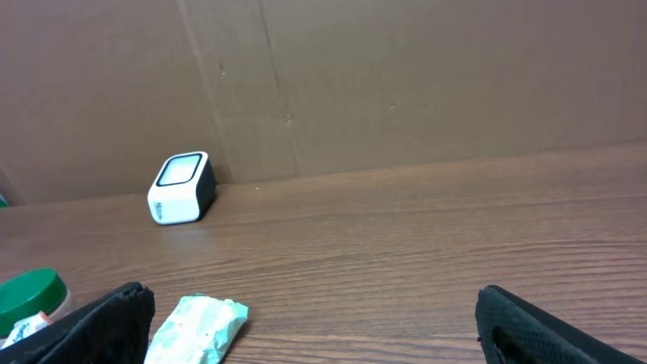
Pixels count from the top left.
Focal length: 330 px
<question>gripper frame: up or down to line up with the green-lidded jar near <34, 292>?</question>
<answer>down</answer>
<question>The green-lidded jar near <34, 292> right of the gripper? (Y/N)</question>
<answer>N</answer>
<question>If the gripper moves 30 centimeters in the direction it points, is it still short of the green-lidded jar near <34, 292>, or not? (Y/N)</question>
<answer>N</answer>
